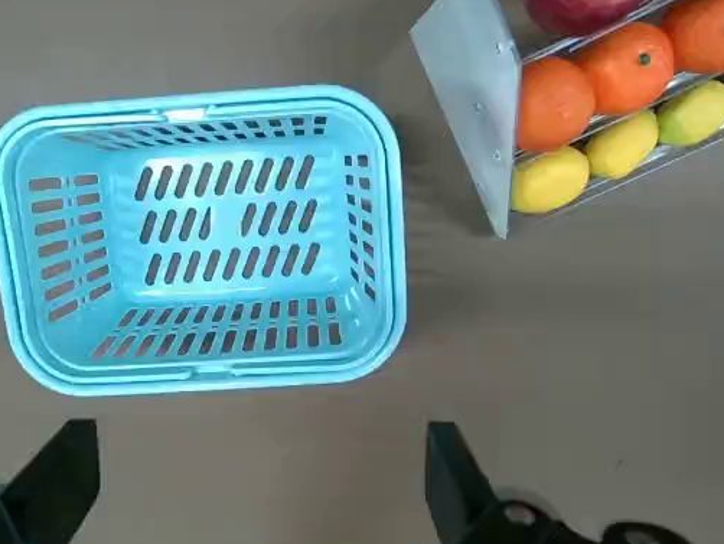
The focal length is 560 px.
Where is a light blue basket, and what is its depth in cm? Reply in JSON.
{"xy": [201, 241], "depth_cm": 61.5}
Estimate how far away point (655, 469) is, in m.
0.649
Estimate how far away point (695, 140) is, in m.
0.554
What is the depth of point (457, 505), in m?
0.109
